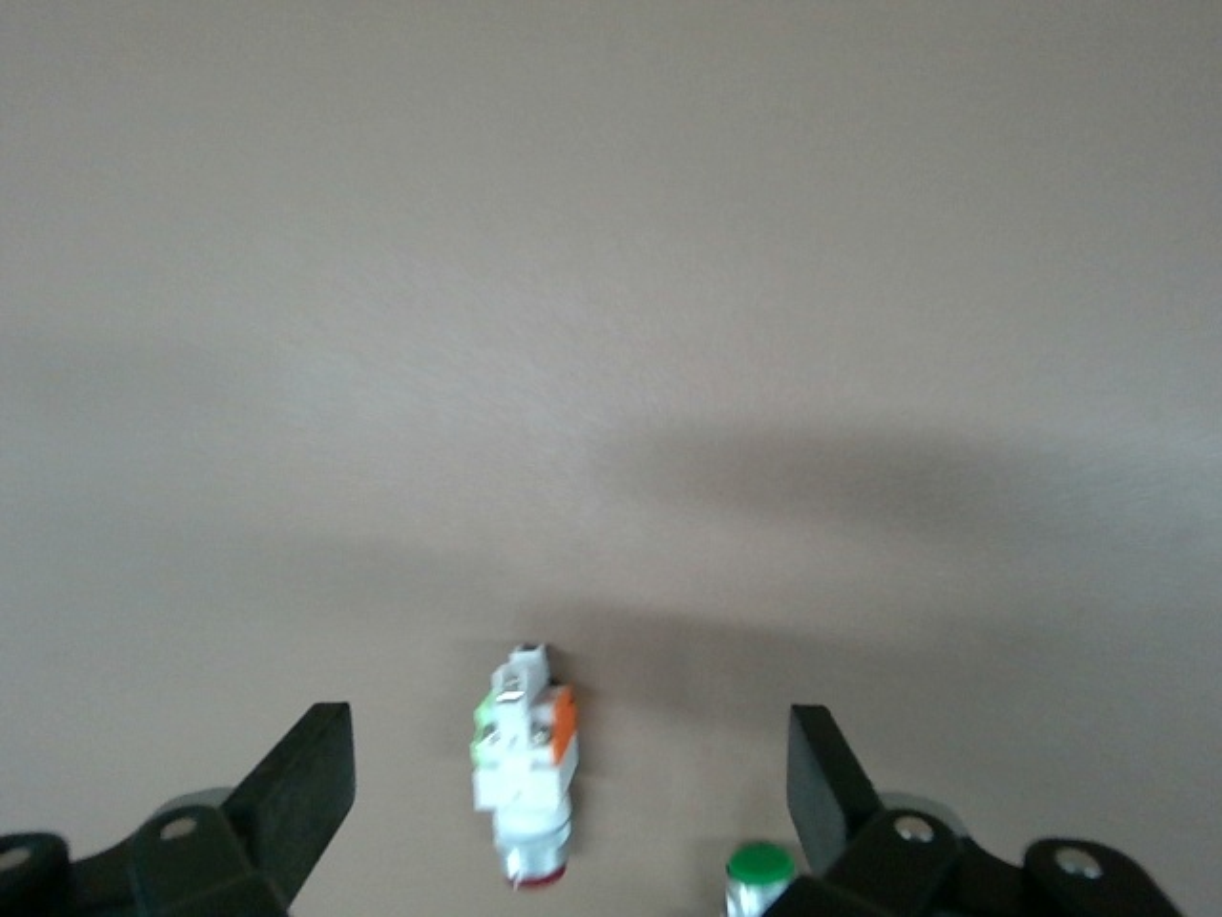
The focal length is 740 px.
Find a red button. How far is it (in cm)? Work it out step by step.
Location: (526, 767)
Edge pixels: (473, 768), (577, 763)
Span in pixels = √((577 - 473)² + (768 - 763)²) = 104 px
Real span ≈ 3.9 cm
Distance from the camera = focal length · real span / span in pixels = 740 · 3.9 / 104 = 27.8 cm
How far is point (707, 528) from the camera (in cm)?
27.6
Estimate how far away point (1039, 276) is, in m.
0.258
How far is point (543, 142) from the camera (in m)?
0.277
